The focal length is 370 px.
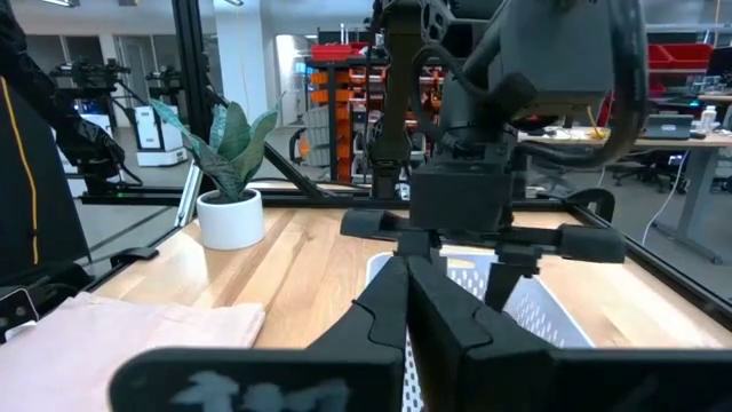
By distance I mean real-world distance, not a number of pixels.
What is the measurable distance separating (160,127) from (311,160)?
1607mm

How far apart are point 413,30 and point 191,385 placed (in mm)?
529

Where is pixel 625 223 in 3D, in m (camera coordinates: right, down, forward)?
(1.944, 0.121, 2.776)

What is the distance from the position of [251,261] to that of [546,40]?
46.7 cm

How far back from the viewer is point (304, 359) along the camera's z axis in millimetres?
34

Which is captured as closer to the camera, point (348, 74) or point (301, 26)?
point (348, 74)

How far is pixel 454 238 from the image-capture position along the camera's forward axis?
0.829ft

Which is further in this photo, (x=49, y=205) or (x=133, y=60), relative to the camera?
(x=133, y=60)

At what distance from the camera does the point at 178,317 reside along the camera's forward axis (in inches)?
15.61

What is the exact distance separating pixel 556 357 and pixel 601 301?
1.577 ft

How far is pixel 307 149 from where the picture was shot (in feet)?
10.741

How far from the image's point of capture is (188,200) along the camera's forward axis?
0.686 m

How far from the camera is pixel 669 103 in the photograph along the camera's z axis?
3140 mm

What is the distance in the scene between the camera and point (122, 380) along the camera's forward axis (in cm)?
3.5

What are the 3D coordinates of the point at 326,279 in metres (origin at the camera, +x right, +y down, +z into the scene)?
(-0.054, 0.094, 0.484)

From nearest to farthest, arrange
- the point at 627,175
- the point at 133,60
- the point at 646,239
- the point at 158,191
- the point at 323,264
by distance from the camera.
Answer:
the point at 323,264
the point at 158,191
the point at 646,239
the point at 627,175
the point at 133,60

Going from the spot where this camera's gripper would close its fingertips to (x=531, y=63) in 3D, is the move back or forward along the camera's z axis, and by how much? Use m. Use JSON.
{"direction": "forward", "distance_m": 0.072}

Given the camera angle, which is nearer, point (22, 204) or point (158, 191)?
point (158, 191)

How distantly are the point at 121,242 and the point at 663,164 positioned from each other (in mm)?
4779

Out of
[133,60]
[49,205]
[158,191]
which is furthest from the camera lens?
[133,60]

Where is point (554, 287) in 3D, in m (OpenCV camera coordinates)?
(0.232, 0.100, 0.459)

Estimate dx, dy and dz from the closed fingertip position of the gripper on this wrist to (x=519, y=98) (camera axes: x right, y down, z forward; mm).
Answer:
(69, -75, 83)

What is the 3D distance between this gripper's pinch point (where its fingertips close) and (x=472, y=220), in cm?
11.2

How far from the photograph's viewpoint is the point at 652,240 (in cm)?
257.5

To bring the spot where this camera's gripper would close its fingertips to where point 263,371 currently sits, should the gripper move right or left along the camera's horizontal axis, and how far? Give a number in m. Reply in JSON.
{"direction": "left", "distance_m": 0.020}

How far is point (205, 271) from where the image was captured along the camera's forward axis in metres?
0.506

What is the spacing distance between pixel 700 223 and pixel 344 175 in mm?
2632
